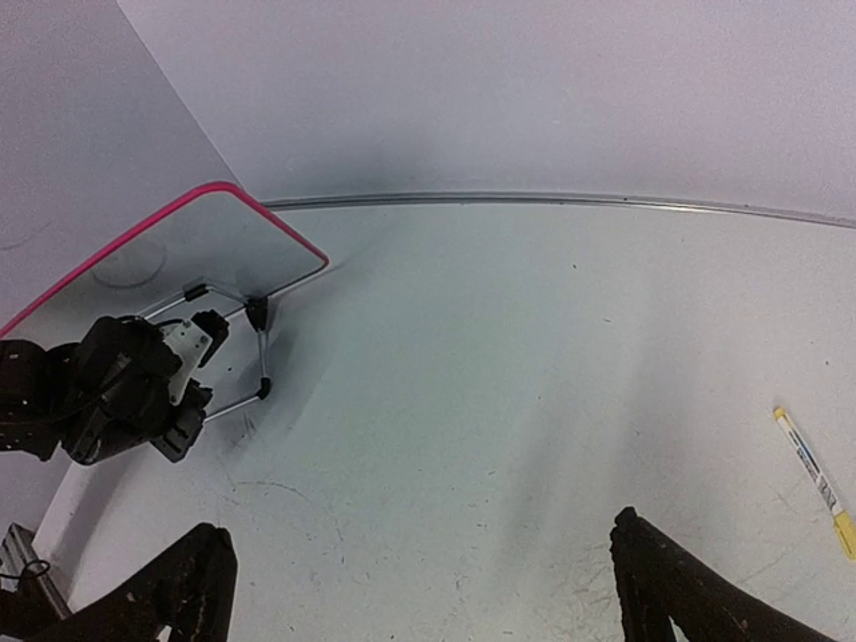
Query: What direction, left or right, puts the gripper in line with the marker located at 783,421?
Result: right
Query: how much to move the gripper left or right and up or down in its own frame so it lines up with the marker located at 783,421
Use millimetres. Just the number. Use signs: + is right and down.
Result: 286, 108
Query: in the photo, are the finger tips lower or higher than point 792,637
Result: higher
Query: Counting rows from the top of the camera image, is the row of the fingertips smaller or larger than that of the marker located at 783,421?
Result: larger
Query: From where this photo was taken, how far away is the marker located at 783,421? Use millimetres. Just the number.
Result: 280
